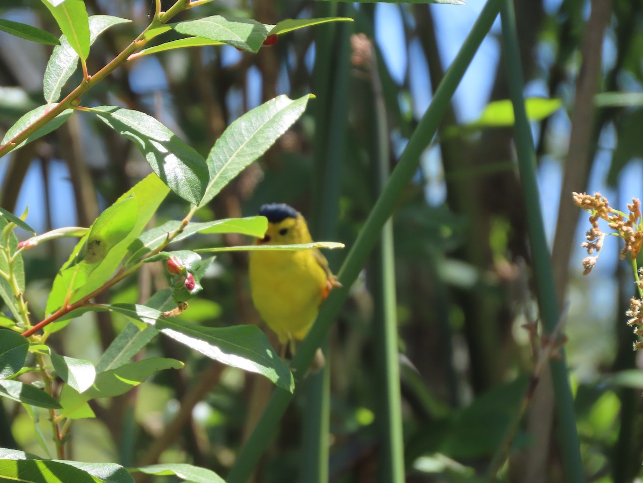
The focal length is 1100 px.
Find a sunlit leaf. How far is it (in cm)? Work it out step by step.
Location: (218, 342)
Opposite edges: (109, 305), (292, 374)
Size in pixels = √((292 - 109)² + (374 - 305)²) = 196 px
Physical size ≈ 8.3 cm
Depth = focal length · physical size / size in pixels = 1100 · 8.3 / 196 = 46.6 cm
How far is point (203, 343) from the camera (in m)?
0.466
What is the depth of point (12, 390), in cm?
46.9
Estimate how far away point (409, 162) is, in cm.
50.2
